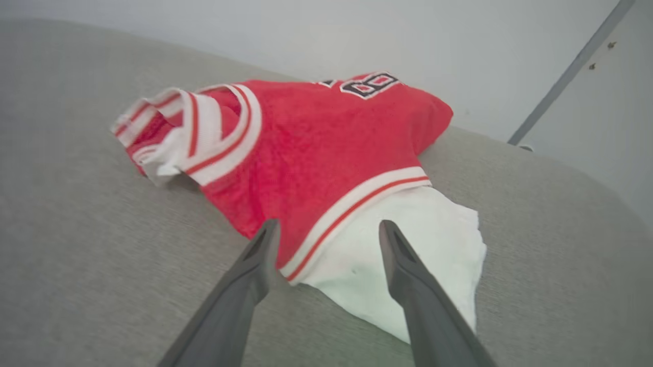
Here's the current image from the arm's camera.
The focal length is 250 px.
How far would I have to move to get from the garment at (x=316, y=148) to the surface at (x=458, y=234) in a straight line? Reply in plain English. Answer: Roughly 124 millimeters in a straight line.
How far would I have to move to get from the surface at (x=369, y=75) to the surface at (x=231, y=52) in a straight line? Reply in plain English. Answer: Roughly 409 millimeters in a straight line.
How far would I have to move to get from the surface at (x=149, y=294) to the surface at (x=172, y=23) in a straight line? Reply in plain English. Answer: Roughly 582 millimeters in a straight line.
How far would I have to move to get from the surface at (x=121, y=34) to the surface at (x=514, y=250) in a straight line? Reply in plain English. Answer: Roughly 584 millimeters in a straight line.
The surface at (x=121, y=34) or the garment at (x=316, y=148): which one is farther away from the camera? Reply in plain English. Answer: The surface at (x=121, y=34).
